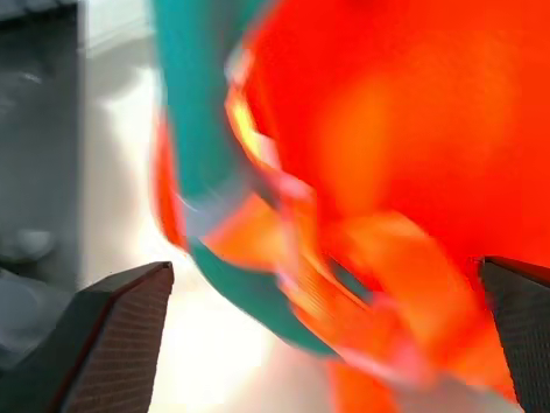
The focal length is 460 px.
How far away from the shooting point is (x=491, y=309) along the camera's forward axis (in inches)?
3.89

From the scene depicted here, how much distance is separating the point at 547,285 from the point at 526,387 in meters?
0.02

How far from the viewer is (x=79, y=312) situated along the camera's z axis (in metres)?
0.07

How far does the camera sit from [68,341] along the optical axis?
0.07m

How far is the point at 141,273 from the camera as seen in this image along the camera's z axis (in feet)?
0.29

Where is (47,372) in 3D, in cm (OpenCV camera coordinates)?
(-3.0, 2.2, 6.0)

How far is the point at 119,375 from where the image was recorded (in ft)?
0.24

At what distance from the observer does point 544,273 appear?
0.270ft

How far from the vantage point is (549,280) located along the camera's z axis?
0.252 ft

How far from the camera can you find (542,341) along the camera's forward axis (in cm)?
7.6

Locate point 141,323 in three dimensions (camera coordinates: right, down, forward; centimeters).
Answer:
(-2.4, 2.1, 8.3)

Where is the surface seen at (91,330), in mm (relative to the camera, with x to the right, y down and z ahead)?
(-27, 18, 67)

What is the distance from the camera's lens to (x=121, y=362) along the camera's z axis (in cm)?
7.3
